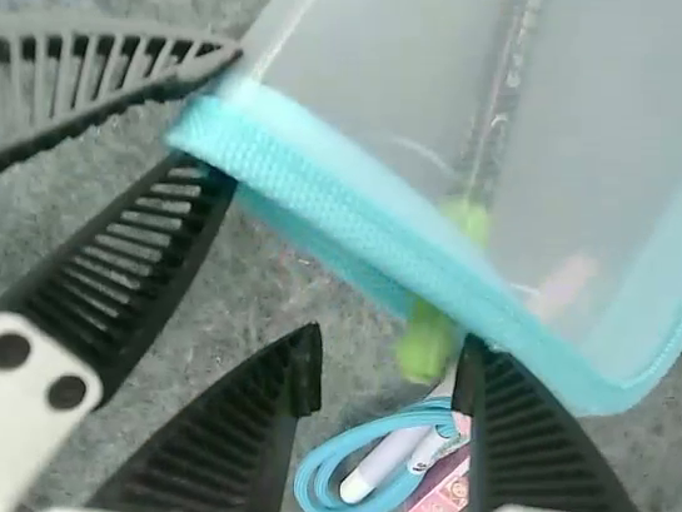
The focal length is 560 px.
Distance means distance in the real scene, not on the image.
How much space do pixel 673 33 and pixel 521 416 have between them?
0.158m

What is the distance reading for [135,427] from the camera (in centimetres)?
24.4

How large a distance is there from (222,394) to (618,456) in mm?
202

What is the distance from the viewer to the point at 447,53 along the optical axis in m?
0.189

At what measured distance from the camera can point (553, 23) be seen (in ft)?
0.615

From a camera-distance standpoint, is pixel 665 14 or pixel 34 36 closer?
pixel 34 36

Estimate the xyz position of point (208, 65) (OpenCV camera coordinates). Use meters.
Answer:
(-0.031, -0.045, 0.136)

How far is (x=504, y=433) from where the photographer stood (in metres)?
0.095

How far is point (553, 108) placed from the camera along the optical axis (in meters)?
0.195

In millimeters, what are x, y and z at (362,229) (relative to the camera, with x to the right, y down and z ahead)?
(5, -6, 124)

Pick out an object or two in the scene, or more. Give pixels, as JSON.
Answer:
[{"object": "green pen", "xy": [429, 333]}]

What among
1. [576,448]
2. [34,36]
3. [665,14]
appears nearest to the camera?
[576,448]

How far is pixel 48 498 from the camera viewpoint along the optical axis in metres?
0.257

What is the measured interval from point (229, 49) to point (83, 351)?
0.255ft

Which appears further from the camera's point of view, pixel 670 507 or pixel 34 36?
pixel 670 507

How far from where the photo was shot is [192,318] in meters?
0.227

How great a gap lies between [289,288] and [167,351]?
0.057 meters

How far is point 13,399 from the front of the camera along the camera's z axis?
10.8 centimetres
